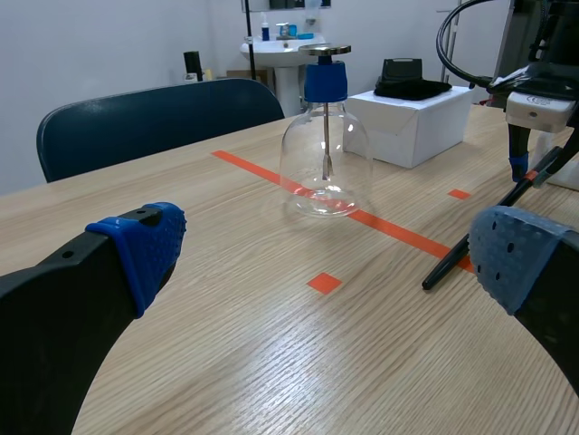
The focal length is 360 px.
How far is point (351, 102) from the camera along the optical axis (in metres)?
0.479

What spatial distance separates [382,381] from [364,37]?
8.421 feet

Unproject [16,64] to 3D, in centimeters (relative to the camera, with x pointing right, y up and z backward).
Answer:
(-80.0, 46.2, -102.3)

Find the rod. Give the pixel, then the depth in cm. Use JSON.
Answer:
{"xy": [448, 262], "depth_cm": 27.2}

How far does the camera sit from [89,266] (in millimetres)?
74

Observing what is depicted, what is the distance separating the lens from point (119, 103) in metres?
0.546

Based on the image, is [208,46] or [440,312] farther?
[208,46]

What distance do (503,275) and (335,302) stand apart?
6.63 inches

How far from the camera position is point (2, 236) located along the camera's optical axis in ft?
1.133

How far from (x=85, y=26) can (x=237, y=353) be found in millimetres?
1418

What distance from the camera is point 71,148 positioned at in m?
0.496

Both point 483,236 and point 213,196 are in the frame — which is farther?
point 213,196

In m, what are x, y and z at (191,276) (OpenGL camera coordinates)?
(-0.080, -0.042, -0.282)

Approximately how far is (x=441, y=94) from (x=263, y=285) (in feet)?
1.213

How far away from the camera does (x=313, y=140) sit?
328mm

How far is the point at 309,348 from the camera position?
0.218m

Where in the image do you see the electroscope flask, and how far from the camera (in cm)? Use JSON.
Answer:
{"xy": [326, 154], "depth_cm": 32.7}

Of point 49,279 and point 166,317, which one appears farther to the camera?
point 166,317

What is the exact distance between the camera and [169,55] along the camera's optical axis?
1.786m
